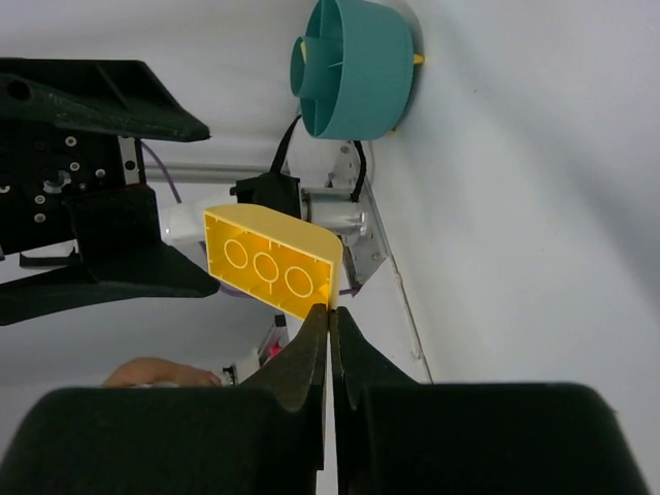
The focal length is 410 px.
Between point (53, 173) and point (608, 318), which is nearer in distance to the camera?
point (53, 173)

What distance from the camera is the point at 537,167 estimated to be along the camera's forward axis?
0.297 meters

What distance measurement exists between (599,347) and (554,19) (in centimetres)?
22.5

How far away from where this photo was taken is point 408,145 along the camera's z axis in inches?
17.98

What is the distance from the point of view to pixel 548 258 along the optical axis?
0.959 feet

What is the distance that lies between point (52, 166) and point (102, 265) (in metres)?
0.061

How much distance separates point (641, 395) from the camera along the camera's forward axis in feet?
0.774

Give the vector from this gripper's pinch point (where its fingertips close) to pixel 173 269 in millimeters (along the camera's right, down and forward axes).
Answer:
(-95, -11, 91)

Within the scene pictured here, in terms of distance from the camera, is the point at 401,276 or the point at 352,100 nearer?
the point at 352,100

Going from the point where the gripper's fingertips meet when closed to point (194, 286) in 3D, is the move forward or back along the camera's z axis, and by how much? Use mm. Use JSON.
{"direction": "forward", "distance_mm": 79}

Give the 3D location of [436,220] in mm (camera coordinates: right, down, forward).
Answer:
(101, -33, 414)

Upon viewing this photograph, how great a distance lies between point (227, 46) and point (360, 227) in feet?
1.354

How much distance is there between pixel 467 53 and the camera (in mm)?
361

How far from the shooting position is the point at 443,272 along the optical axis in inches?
15.99

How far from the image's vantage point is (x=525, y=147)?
1.005 feet

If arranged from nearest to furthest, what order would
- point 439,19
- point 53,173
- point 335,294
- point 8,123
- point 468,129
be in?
1. point 335,294
2. point 8,123
3. point 53,173
4. point 468,129
5. point 439,19

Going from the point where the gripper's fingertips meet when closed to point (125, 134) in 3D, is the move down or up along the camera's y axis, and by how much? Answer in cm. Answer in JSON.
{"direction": "up", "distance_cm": 7.6}

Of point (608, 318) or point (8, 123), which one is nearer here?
point (8, 123)

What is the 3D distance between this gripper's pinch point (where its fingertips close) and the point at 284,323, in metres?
0.842

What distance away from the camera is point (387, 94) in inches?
16.40

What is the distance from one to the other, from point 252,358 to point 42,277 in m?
1.026

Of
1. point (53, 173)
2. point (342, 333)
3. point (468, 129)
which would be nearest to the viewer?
point (342, 333)

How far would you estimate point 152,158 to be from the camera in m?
0.746

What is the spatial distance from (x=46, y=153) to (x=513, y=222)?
12.46 inches

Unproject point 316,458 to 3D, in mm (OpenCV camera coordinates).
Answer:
(-3, 30, 59)

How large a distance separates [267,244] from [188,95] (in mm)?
707

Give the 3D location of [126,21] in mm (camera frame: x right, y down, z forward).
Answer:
(-323, -354, 612)
